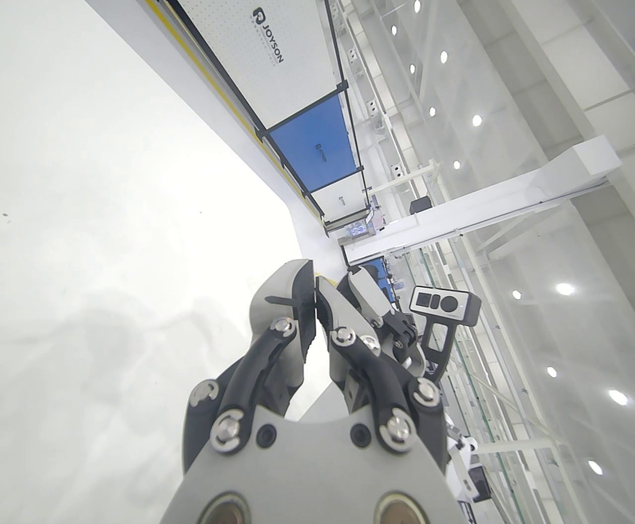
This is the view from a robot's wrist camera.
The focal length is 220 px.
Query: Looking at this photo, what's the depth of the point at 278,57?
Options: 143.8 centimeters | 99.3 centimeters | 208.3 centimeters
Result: 143.8 centimeters
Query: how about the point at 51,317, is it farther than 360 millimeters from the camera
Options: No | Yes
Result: No
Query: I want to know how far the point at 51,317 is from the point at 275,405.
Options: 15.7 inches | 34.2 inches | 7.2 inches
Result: 7.2 inches
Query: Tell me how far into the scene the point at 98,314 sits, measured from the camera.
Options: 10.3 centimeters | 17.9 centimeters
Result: 17.9 centimeters
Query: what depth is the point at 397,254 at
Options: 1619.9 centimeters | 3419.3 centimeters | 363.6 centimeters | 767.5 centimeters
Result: 363.6 centimeters
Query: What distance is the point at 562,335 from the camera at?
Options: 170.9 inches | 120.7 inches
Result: 120.7 inches
